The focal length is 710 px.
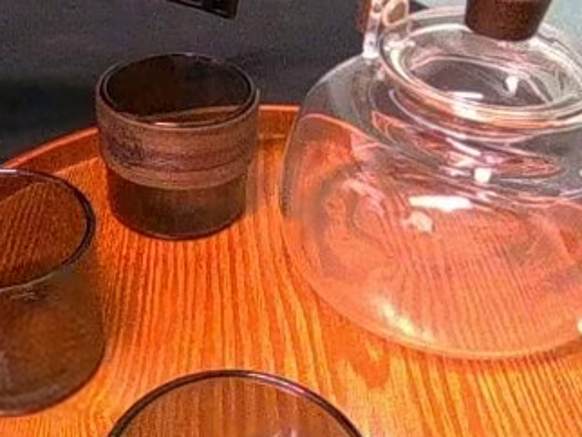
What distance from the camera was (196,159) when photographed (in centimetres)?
28.8

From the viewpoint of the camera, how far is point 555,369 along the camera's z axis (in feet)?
0.90

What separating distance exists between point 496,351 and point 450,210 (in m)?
0.06

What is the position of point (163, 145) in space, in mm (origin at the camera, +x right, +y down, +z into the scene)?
(-51, -29, 281)

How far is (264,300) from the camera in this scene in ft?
0.94

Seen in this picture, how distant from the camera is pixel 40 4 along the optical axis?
0.54 meters

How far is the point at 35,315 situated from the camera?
0.20 metres

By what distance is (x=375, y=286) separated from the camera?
255mm

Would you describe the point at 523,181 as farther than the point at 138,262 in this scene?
No

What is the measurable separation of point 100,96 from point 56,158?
68 mm

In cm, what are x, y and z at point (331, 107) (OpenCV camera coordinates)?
(1.4, -4.1, 27.4)

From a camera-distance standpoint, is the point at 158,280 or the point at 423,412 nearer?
the point at 423,412

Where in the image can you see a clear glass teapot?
(469,201)

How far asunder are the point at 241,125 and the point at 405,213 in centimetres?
8.3

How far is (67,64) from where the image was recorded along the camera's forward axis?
0.46m

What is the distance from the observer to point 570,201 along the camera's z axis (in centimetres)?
23.8

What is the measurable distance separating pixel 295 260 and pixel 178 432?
0.12 metres

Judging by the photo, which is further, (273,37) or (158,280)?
(273,37)
